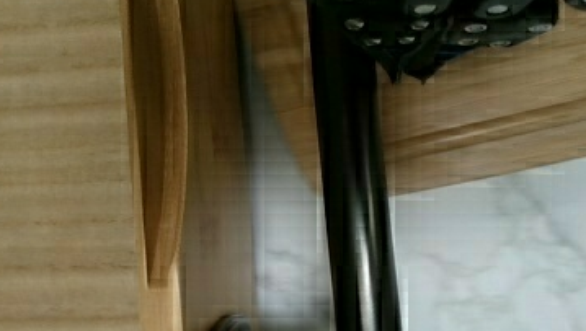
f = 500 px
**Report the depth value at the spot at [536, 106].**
Depth: 22.6cm.

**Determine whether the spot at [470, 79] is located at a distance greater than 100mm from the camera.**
Yep.

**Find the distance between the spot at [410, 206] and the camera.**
Roughly 23.7cm.

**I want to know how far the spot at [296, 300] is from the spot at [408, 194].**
About 7.4cm, straight-line.

